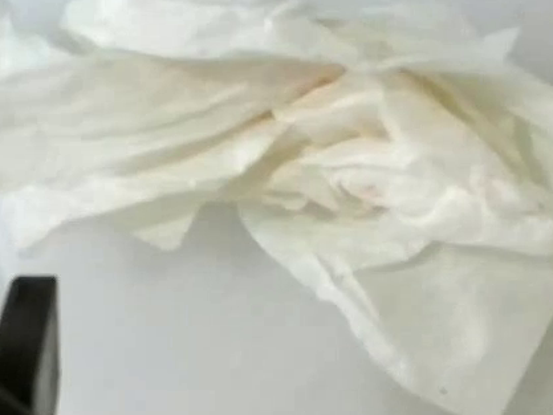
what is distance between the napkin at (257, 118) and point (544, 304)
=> About 9.2 centimetres
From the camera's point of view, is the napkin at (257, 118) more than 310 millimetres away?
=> No
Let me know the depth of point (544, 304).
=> About 26.4 centimetres
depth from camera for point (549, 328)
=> About 28.9 centimetres
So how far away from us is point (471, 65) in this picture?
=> About 22.1 centimetres
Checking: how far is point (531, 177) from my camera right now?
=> About 24.0 centimetres
